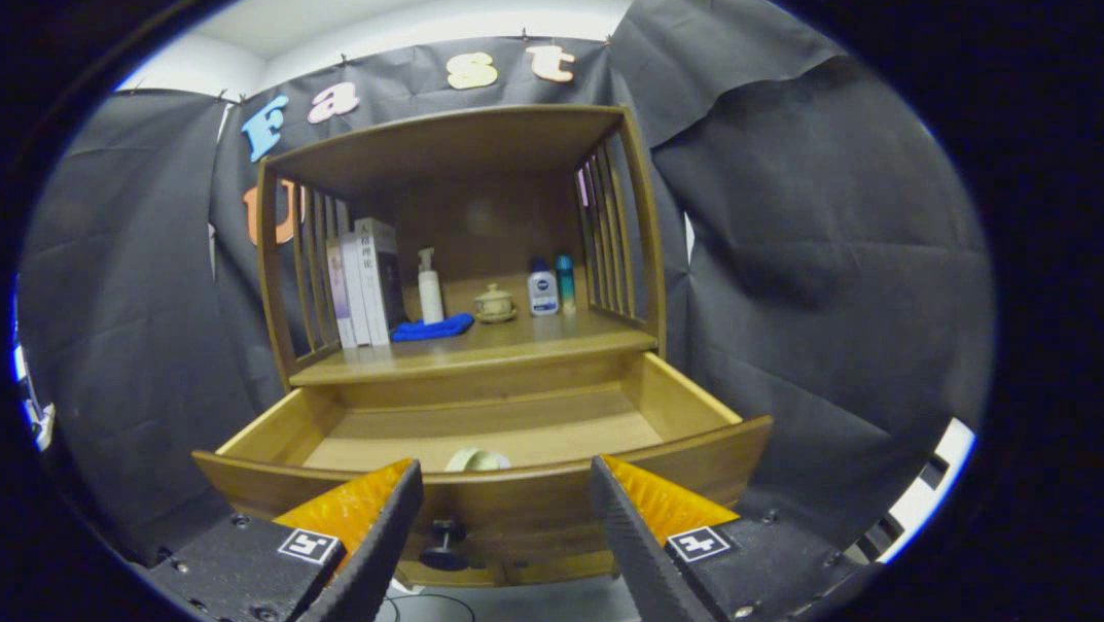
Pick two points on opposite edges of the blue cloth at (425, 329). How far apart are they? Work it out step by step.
True size ~ 16.0 cm
Opposite edges: (392, 335), (473, 321)
Size in pixels = sqrt((473 - 392)**2 + (335 - 321)**2) = 82 px
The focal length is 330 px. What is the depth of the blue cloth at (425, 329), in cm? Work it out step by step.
Depth = focal length * true size / size in pixels = 330 * 16.0 / 82 = 64.4 cm
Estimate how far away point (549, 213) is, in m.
0.704
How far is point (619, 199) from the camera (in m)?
0.459
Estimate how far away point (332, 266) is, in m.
0.567
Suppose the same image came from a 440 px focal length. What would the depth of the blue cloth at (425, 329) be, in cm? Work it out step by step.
Depth = focal length * true size / size in pixels = 440 * 16.0 / 82 = 85.9 cm
